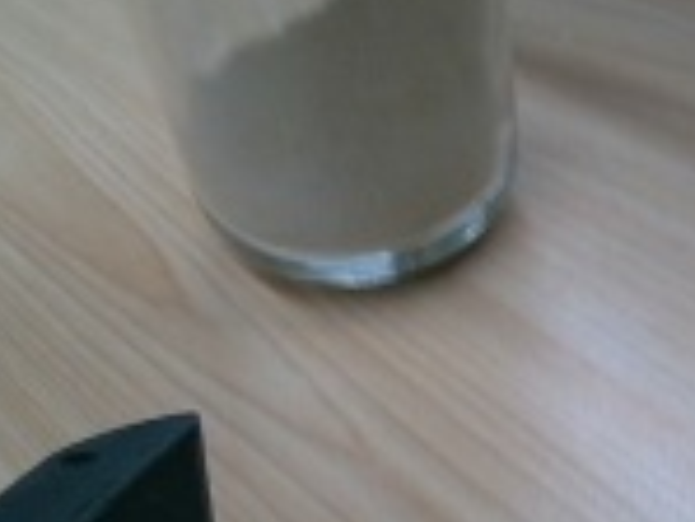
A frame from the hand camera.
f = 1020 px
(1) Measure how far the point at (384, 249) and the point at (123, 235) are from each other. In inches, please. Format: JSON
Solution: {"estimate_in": 1.4}
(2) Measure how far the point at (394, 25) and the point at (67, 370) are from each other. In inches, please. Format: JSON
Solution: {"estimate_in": 2.0}
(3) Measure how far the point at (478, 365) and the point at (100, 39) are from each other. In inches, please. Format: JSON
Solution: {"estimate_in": 3.7}
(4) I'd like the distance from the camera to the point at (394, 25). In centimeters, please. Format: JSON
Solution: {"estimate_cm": 9.8}
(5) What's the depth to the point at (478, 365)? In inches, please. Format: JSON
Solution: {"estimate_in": 4.1}
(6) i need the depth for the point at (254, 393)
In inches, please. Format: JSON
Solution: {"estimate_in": 4.3}
